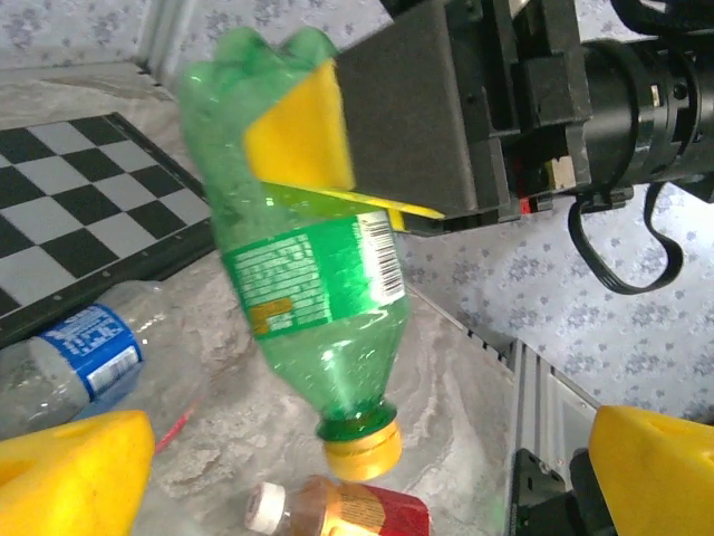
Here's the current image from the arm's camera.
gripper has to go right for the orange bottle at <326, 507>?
nope
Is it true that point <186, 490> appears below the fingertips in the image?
yep
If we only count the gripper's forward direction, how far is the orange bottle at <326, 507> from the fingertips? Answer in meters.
0.126
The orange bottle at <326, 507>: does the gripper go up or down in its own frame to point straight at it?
down
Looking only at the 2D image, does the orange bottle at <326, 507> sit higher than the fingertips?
nope
